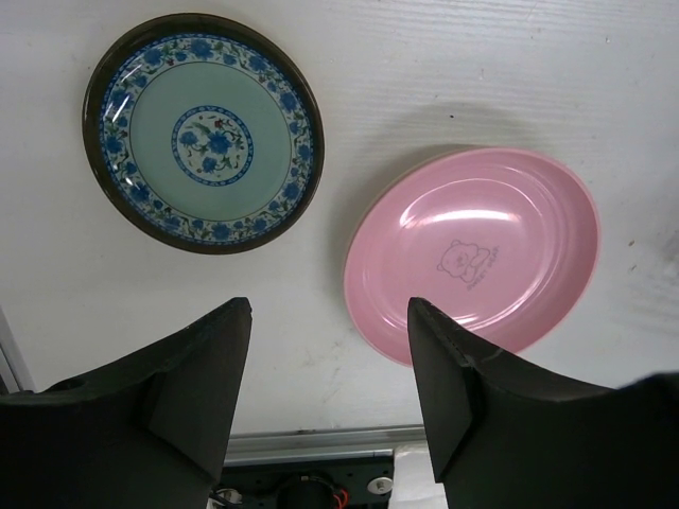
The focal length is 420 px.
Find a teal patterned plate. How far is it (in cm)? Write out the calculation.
Pixel: (204, 134)
Endpoints: (84, 133), (323, 133)
Size in pixels = 323 - 84 = 239 px
True size: about 14.8 cm
Distance = focal length * true size / size in pixels = 420 * 14.8 / 239 = 26.0 cm
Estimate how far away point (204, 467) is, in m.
0.10
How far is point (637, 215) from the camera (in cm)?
34.6
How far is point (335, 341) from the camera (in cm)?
37.6
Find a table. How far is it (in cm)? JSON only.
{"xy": [329, 314], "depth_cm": 36.1}
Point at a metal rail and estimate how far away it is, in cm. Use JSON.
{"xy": [318, 445], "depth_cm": 44.2}
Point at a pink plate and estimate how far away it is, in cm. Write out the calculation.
Pixel: (474, 255)
Endpoints: (345, 268), (599, 239)
Size in pixels = sqrt((599 - 345)^2 + (268 - 239)^2) = 256 px
True size: about 19.3 cm
Distance = focal length * true size / size in pixels = 420 * 19.3 / 256 = 31.7 cm
